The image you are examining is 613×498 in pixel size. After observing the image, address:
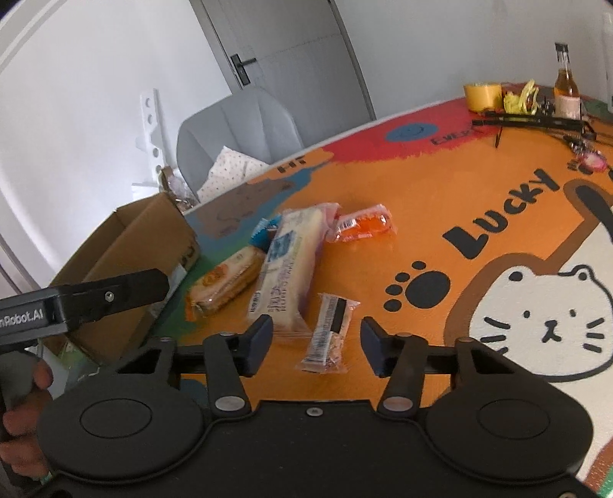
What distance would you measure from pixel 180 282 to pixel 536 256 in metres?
0.381

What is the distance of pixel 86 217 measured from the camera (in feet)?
5.662

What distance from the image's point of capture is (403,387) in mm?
63

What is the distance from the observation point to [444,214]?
0.843ft

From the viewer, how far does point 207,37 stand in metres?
1.356

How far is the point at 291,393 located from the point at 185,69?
197.8 centimetres

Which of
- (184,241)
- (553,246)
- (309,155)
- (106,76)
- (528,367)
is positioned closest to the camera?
(528,367)

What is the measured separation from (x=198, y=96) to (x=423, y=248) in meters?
1.886

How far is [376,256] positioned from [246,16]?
1.950 m

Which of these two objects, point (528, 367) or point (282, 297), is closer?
point (528, 367)

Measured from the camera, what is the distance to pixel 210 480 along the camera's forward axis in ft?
0.112

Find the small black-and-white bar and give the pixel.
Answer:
[330,332]

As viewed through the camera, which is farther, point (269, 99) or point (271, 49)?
point (271, 49)

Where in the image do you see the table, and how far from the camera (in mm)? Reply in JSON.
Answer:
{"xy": [422, 215], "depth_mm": 268}

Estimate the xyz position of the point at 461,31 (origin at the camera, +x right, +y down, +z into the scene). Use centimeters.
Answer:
(53.9, -81.3, 70.4)

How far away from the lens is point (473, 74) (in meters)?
0.805

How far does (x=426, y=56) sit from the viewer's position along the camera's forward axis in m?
1.000

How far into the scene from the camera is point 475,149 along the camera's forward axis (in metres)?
0.329

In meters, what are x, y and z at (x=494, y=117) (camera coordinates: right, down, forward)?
(0.305, -0.231, 0.376)
